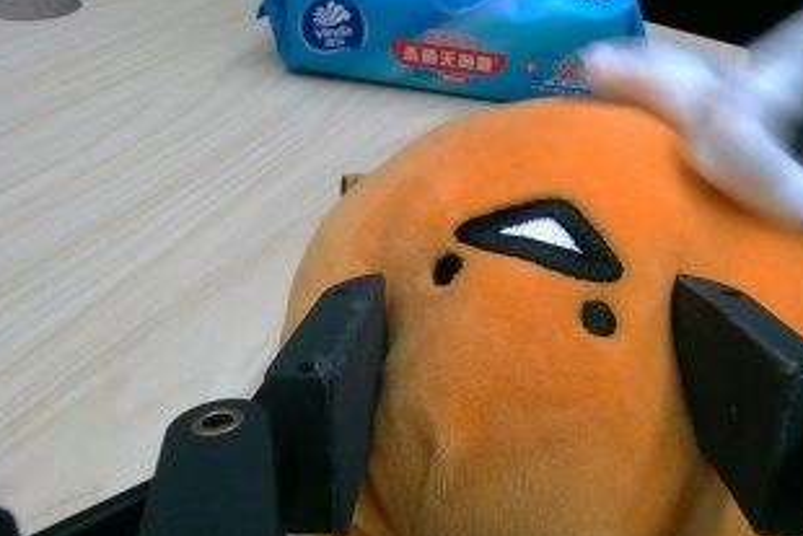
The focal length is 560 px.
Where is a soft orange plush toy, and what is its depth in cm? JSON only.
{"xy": [529, 223], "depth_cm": 9.4}
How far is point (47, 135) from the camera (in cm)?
25.3
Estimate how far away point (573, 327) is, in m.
0.087
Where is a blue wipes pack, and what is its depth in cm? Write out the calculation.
Location: (477, 32)
Endpoints: (275, 34), (643, 34)
Span in pixels = 643 − 275 = 368 px
Real span ≈ 19.6 cm
Depth = focal length × real span / span in pixels = 560 × 19.6 / 368 = 29.8 cm
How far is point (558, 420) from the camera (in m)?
0.082
